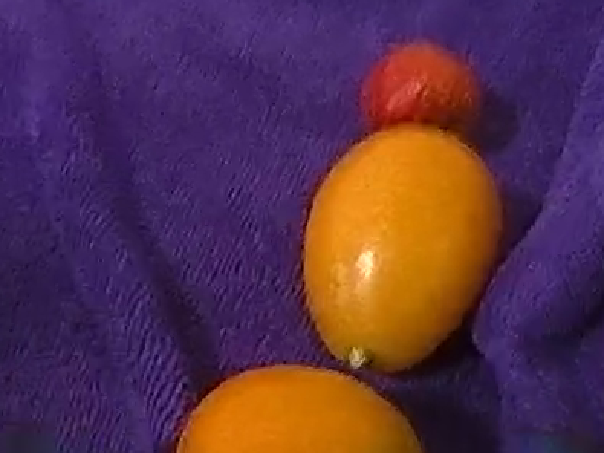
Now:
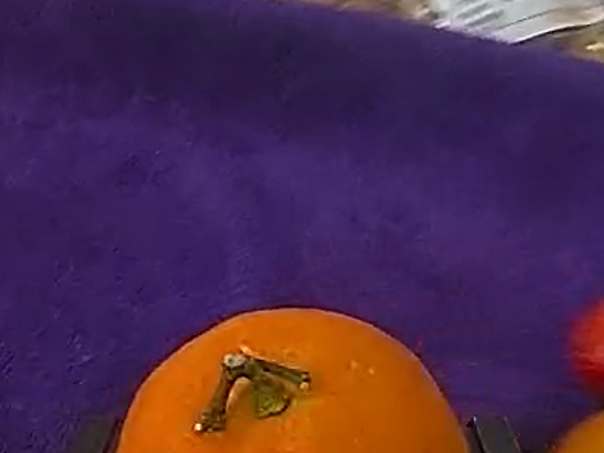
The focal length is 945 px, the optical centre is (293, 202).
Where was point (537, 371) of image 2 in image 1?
[335, 134]
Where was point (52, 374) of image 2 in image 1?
out of view
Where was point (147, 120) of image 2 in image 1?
out of view
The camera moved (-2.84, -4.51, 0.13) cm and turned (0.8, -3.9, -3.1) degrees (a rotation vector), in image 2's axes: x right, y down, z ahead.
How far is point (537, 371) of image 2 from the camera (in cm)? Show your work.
Same point in image 1: (335, 134)
Lens distortion: too large to triangulate
Depth ≈ 19.0 cm
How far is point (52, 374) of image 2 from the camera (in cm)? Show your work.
Same point in image 1: out of view, so can't triangulate
Depth ≈ 18.8 cm
